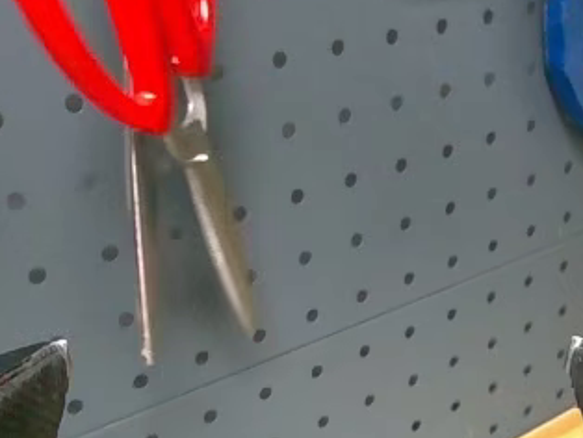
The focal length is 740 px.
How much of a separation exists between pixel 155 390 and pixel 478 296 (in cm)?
16.4

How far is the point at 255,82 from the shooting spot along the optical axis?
0.266 meters

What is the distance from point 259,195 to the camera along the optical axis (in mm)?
276

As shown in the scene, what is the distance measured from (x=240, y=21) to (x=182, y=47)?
0.067m

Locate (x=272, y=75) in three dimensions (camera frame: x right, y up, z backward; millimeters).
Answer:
(-7, 51, -269)

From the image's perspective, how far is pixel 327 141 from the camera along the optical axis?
0.287 metres

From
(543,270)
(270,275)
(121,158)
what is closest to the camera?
(121,158)

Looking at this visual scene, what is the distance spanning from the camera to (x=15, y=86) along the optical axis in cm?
21.9

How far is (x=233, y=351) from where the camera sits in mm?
287

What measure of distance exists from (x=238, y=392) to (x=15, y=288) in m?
0.103

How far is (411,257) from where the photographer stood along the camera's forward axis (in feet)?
1.065

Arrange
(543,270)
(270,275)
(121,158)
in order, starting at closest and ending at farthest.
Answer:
(121,158), (270,275), (543,270)

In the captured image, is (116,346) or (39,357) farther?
(116,346)

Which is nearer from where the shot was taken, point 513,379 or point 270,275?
point 270,275

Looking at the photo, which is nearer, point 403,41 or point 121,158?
point 121,158

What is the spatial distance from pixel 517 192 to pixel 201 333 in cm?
16.5

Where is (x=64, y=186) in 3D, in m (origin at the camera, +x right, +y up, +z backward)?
(-0.073, 0.010, -0.233)

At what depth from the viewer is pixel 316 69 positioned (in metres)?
0.278

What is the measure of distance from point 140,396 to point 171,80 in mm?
127

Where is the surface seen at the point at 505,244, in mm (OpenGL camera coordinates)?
(101, -12, -353)

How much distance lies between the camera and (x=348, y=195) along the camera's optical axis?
0.298 metres

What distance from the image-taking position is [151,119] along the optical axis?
0.202 meters

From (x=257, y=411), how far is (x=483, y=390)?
0.131 m
